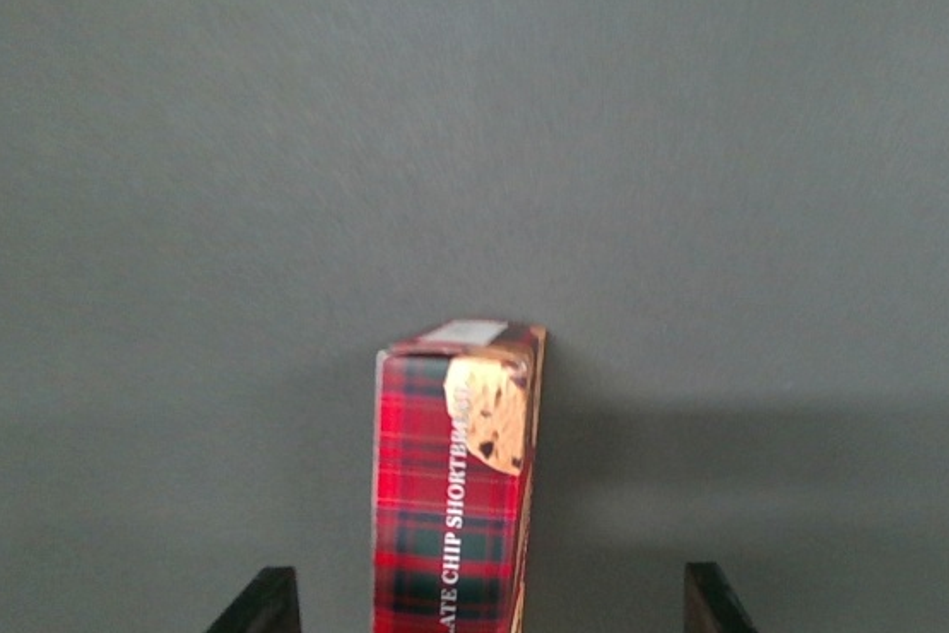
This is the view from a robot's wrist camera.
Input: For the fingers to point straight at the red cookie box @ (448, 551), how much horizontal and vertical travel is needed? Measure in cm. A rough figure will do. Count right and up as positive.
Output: [0, 2]
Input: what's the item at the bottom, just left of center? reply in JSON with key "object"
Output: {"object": "box of chocolate chip shortbread"}
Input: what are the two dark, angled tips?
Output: gripper fingers
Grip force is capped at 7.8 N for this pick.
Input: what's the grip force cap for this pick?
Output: 7.8 N
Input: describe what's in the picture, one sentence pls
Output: A red tartan shortbread box stands out against a plain grey surface, with two dark gripper fingertips at the bottom edge.
